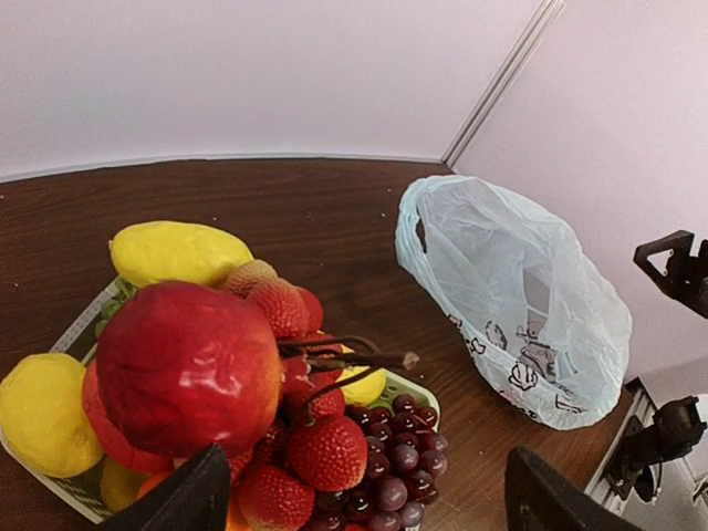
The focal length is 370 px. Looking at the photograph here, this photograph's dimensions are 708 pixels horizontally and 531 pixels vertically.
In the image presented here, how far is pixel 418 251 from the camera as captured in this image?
382 mm

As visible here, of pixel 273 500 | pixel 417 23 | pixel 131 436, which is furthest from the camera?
pixel 417 23

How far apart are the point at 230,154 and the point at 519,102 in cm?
64.9

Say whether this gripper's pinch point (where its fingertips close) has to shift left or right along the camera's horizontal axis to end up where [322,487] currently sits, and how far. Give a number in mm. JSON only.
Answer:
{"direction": "left", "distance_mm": 20}

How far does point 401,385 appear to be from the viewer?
1.032ft

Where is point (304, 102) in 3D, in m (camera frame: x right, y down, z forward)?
(-0.100, -0.294, 0.574)

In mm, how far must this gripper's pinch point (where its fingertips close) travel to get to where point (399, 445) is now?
157

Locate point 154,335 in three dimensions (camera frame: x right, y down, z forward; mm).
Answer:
(-66, 18, 103)

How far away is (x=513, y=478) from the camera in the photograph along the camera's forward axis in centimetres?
8.5

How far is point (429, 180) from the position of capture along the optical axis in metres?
0.414

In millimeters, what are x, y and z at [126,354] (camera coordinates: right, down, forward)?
(-75, 25, 100)

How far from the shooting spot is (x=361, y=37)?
1.717 ft

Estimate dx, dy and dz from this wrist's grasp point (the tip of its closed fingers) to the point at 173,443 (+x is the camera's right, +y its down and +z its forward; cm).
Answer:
(-6.4, 0.1, 0.9)

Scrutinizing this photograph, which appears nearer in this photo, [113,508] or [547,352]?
[113,508]

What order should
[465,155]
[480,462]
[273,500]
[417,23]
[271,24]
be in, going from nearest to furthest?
[273,500]
[480,462]
[271,24]
[417,23]
[465,155]

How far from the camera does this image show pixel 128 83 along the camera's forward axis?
1.254 feet

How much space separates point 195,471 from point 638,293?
818 mm

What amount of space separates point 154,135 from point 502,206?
0.504 meters

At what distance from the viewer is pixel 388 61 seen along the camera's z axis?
0.591m

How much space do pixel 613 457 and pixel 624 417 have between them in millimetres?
129

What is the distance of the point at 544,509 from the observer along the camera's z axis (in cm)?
6.7

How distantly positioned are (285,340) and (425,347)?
1.019 ft

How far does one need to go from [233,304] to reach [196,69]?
1.508 ft

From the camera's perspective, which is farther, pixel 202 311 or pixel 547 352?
pixel 547 352

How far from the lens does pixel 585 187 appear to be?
67.9 cm

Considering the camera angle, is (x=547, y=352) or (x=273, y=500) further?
(x=547, y=352)

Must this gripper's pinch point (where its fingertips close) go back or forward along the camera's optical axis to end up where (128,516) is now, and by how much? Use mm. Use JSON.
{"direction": "back", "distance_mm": 40}
